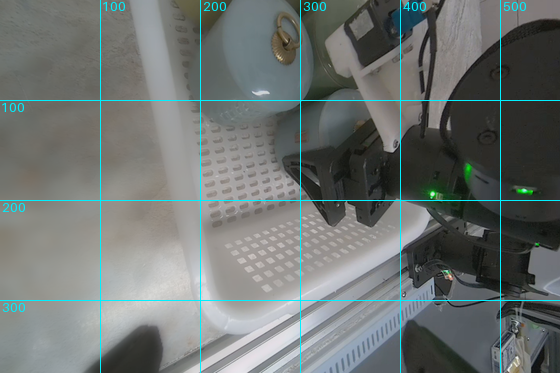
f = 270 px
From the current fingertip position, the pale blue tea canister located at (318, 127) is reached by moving 2.9 cm right, 2.2 cm up and 16.9 cm forward.
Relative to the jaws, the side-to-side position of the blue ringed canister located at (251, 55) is 2.3 cm left.
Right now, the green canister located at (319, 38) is 20.8 cm from the gripper tips.
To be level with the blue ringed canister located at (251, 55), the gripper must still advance 13.2 cm.
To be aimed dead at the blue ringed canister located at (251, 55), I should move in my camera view up.
